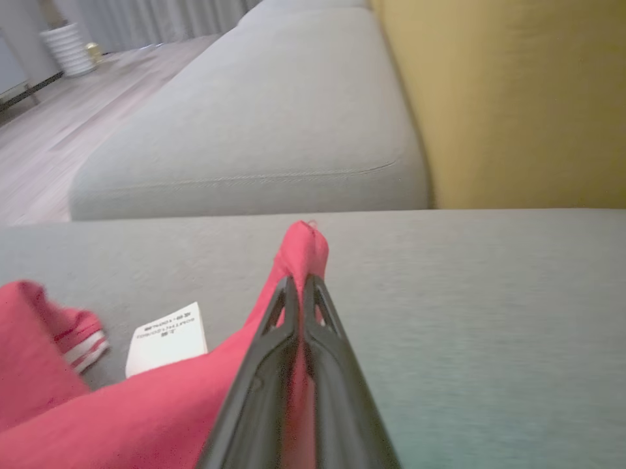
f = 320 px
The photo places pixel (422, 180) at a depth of 45.5 centimetres.
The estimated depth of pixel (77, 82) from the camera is 257.0 centimetres.
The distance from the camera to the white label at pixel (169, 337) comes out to 19.5 centimetres.
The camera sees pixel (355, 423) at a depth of 5.5 centimetres.
